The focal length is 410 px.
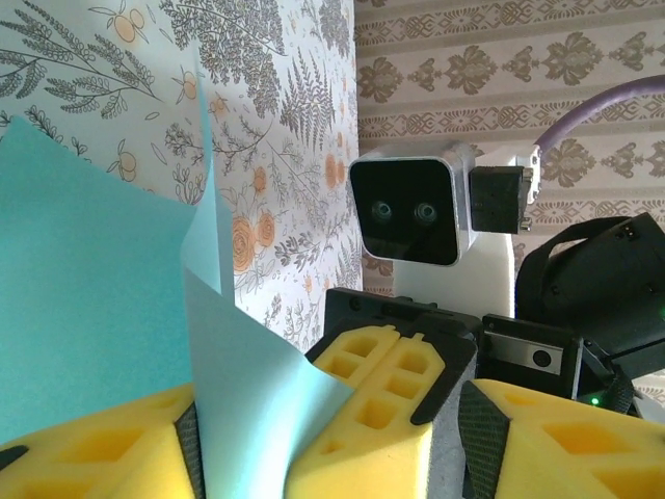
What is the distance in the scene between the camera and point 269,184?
32.6cm

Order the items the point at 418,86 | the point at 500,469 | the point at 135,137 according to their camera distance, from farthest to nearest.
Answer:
the point at 418,86 > the point at 135,137 > the point at 500,469

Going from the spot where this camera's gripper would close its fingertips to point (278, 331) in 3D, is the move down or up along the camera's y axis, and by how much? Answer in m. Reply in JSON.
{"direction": "down", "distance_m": 0.034}

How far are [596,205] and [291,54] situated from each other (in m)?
0.468

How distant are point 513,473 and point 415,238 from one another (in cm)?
9.6

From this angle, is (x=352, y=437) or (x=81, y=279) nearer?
(x=352, y=437)

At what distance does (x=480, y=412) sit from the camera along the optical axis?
0.269 ft

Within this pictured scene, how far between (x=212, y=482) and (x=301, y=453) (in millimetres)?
27

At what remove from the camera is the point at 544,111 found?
1.862ft

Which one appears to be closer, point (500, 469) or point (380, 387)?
point (500, 469)

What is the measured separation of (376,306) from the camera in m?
0.169

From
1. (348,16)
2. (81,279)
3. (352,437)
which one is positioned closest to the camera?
(352,437)

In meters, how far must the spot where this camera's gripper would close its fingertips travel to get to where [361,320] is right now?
0.066

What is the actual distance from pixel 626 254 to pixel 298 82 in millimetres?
301

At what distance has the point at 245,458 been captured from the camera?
0.082 m

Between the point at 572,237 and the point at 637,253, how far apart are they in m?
0.034

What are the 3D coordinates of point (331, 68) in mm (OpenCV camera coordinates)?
(-5, -213, 472)

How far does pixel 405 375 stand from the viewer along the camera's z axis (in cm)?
12.3

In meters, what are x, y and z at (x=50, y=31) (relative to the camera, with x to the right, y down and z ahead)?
(-0.107, -0.082, 0.151)

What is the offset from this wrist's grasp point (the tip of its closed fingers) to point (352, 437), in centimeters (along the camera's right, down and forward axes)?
(0.2, 1.4, 1.0)

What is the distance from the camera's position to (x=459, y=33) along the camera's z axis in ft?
1.925

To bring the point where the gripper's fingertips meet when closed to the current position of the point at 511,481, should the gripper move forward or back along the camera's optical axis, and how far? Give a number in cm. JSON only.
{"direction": "back", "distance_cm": 2.5}

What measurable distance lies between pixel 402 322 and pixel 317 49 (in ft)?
1.191

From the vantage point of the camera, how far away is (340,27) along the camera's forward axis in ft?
1.647

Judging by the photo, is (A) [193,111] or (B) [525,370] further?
(A) [193,111]

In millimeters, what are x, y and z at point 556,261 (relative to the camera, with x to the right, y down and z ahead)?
(112, 6, 205)

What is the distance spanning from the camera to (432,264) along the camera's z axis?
0.507 ft
